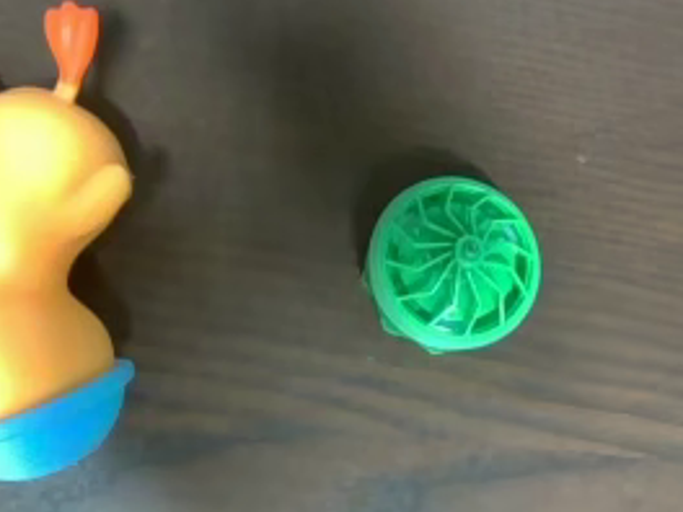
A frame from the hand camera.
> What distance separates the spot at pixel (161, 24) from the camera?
275 mm
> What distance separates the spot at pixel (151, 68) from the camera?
271 mm
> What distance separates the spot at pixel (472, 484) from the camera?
260 mm
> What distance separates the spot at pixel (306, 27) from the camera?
282 mm
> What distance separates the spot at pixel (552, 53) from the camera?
295 mm
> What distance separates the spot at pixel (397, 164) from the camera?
278 mm
